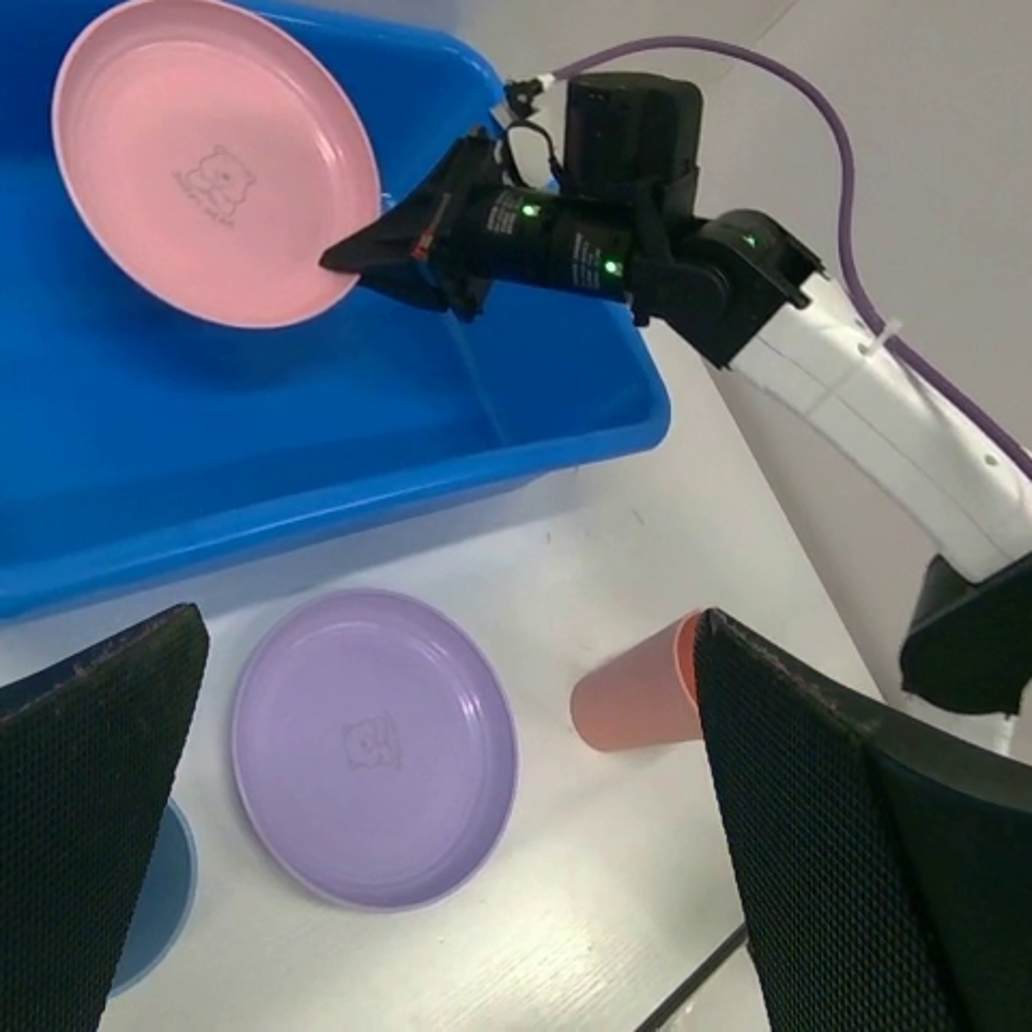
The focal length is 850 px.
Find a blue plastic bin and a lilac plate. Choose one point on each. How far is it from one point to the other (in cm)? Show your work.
Blue plastic bin: at (35, 439), depth ≈ 50.2 cm
Lilac plate: at (375, 732), depth ≈ 54.7 cm
Gap in the image plane ≈ 27.1 cm
Depth gap = 54.7 - 50.2 = 4.5 cm
Distance = √(gap in the image plane² + depth gap²) = √(27.1² + 4.5²) = 27.5 cm
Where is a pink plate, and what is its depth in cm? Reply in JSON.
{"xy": [216, 162], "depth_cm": 51.6}
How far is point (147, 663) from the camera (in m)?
0.123
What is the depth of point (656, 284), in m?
0.450
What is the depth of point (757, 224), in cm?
45.9
